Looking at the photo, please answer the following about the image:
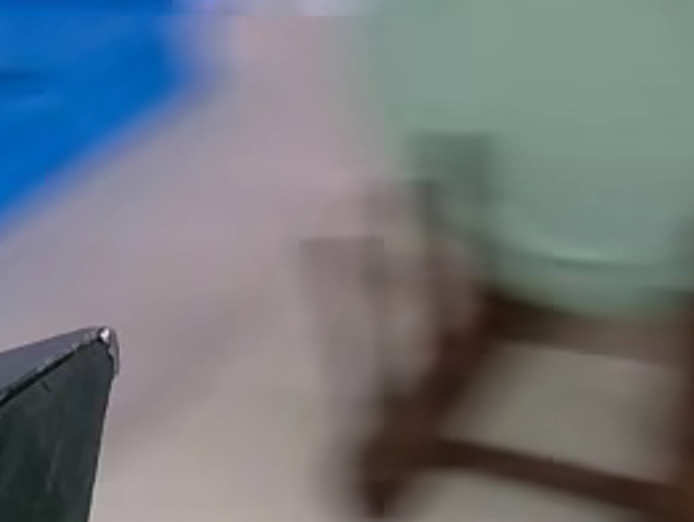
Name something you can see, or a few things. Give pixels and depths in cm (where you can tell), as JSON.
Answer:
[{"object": "green plate", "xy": [639, 22], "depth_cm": 30.3}, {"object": "rack", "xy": [544, 396]}]

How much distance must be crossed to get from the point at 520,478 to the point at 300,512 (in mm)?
74

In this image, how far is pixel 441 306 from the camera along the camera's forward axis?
0.395 m

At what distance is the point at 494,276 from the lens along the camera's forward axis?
0.388 meters

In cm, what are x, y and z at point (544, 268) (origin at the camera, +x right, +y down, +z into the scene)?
(7.1, 0.3, 37.2)

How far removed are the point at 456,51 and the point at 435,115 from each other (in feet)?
0.087

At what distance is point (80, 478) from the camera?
0.091m

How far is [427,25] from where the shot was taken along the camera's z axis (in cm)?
34.2

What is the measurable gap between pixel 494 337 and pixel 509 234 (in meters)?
0.044

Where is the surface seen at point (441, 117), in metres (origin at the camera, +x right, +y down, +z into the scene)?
(0.032, -0.048, 0.360)

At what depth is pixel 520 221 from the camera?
0.366 metres

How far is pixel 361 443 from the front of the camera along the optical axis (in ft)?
1.154

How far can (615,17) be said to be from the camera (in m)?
0.306

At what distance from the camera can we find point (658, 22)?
30.0cm
